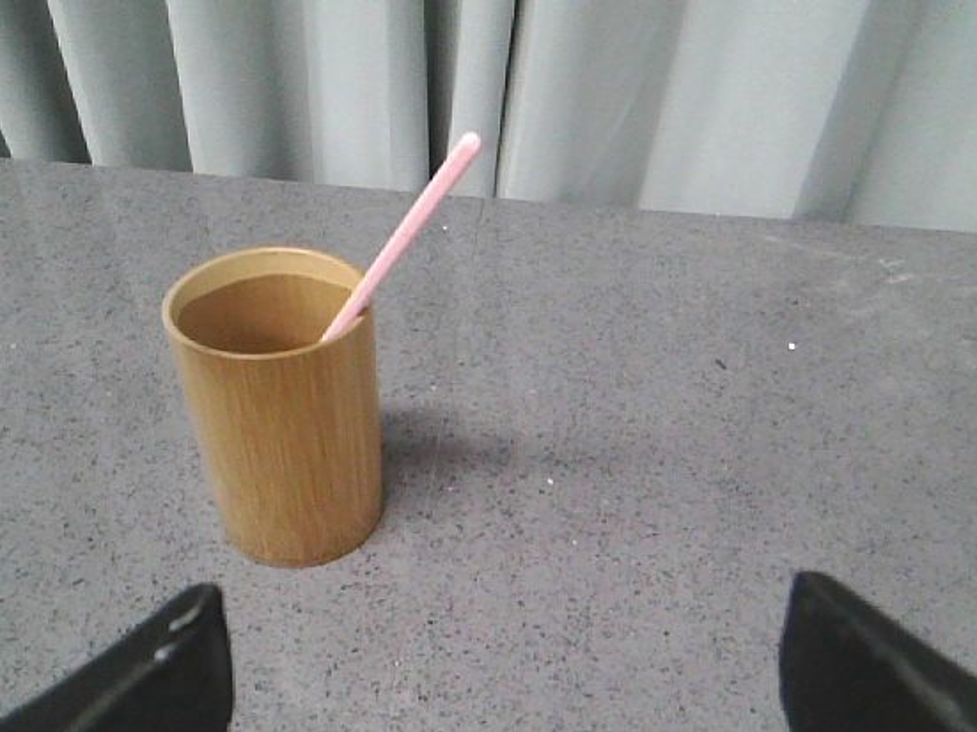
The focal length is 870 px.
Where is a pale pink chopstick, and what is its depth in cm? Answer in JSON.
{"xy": [449, 172], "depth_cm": 29.8}
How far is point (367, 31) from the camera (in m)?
0.622
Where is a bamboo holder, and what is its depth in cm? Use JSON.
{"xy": [284, 406], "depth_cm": 34.4}
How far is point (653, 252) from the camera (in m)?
0.647
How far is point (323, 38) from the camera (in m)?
0.643
